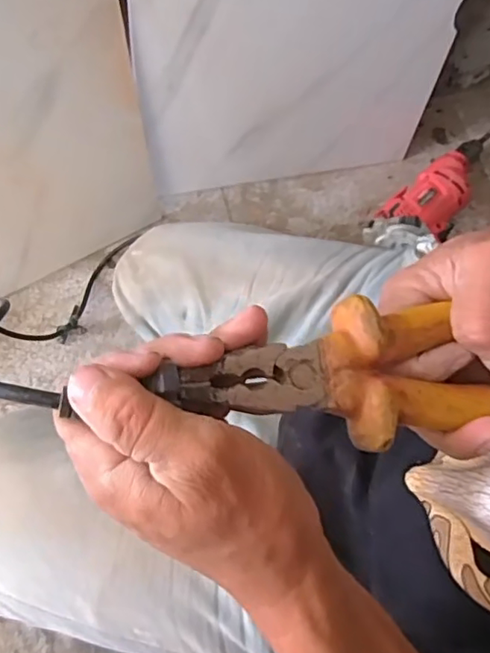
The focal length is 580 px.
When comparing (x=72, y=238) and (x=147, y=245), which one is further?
(x=72, y=238)

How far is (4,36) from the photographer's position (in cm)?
49.3

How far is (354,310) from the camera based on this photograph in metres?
0.264

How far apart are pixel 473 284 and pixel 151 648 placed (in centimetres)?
34.3

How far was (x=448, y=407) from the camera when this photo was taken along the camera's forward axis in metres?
0.267

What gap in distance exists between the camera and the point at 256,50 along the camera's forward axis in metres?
0.649

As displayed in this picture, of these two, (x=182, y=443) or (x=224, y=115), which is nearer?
(x=182, y=443)

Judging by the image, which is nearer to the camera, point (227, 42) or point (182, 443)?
point (182, 443)

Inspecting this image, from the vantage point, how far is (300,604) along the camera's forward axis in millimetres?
225

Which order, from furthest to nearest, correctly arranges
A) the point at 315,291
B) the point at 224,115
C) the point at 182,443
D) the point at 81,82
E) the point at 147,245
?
1. the point at 224,115
2. the point at 147,245
3. the point at 81,82
4. the point at 315,291
5. the point at 182,443

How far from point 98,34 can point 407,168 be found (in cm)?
51.6

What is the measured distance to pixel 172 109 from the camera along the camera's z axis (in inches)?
26.80

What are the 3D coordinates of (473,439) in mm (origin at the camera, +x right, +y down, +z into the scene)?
(99, 48, 269)

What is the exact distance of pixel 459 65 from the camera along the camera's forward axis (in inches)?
33.95

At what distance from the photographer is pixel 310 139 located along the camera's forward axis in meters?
0.804

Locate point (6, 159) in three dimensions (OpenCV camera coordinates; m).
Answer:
(-0.252, -0.177, 0.579)

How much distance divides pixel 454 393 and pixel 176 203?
0.603 metres

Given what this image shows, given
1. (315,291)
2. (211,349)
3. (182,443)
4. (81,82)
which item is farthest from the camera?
(81,82)

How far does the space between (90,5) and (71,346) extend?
1.298 ft

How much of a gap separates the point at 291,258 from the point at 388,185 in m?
0.401

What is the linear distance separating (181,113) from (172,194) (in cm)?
13.6

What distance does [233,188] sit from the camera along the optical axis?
2.713 feet

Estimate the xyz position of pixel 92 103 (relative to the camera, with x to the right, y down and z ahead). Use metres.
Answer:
(-0.167, -0.246, 0.607)
